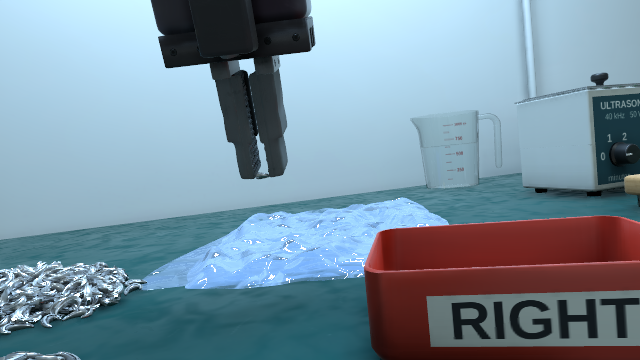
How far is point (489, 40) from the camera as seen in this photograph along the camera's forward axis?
1.052 m

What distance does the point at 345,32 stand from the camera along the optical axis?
0.946 meters

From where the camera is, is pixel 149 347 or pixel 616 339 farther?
pixel 149 347

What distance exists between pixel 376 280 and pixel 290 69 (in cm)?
79.5

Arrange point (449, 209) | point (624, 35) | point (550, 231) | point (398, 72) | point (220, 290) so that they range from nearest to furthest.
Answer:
point (550, 231) → point (220, 290) → point (449, 209) → point (398, 72) → point (624, 35)

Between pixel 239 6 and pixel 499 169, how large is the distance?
0.964 m

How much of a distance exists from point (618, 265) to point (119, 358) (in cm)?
21.8

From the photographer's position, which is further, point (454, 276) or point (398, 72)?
point (398, 72)

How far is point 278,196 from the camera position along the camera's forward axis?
2.994 ft

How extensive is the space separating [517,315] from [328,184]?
2.580ft

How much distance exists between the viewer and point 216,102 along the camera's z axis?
87.2 cm

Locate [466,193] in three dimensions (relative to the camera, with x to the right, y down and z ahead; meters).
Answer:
(0.250, 0.023, 0.737)

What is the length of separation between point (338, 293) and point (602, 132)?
18.20 inches

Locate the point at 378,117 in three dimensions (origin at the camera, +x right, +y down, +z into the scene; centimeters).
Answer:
(13.2, -14.1, 97.3)

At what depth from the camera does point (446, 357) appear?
0.549 ft

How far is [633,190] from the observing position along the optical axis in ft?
1.482

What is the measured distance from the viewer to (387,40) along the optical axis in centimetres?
97.5

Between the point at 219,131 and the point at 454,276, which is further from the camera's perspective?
the point at 219,131

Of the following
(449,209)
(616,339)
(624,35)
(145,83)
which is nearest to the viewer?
(616,339)

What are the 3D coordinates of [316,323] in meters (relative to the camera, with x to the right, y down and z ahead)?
(-0.002, 0.076, 0.229)

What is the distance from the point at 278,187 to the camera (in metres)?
0.912

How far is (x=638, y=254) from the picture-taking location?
21.2cm

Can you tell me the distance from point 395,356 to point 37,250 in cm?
58.0
